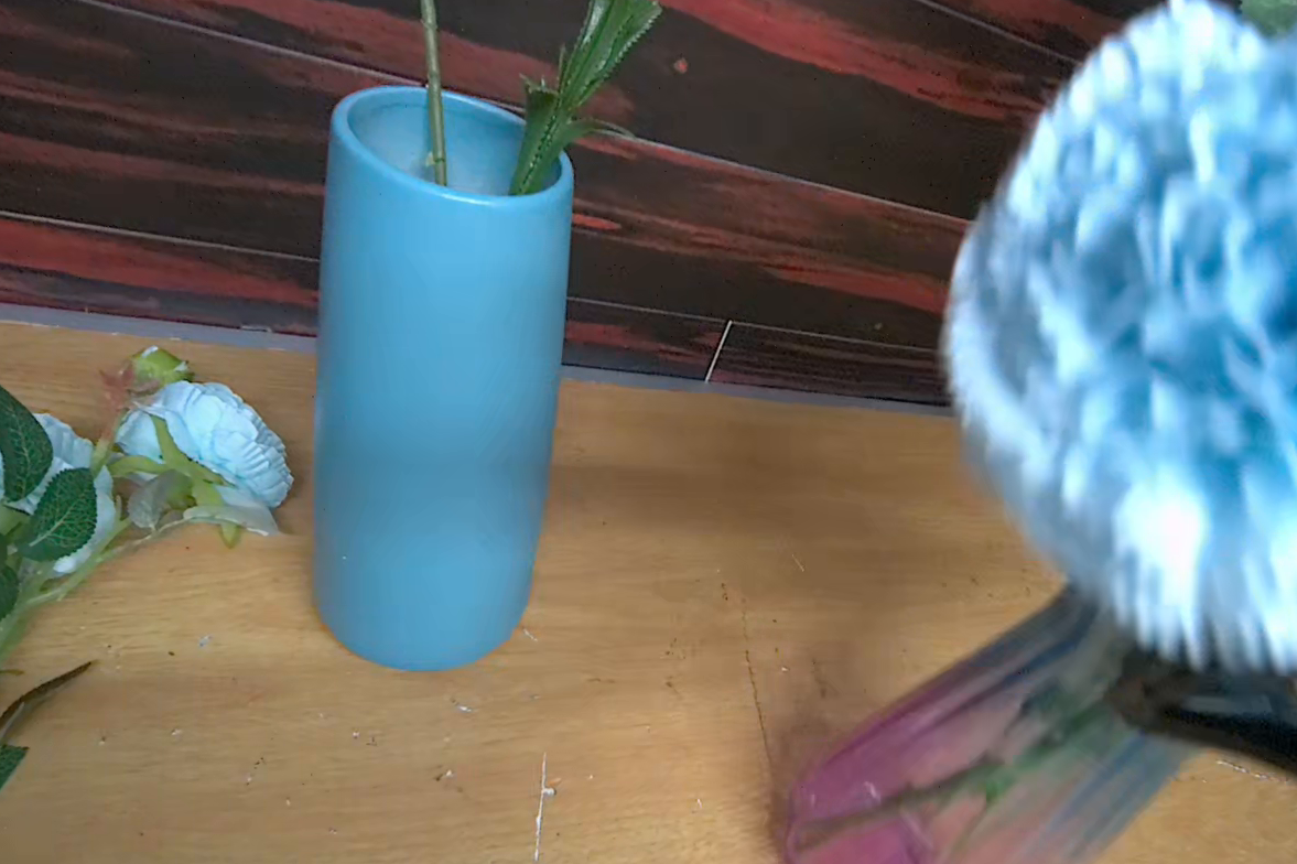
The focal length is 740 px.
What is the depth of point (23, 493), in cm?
27.1
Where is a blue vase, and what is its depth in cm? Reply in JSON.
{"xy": [440, 261], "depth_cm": 22.3}
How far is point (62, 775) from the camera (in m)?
0.27
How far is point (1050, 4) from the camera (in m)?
0.46
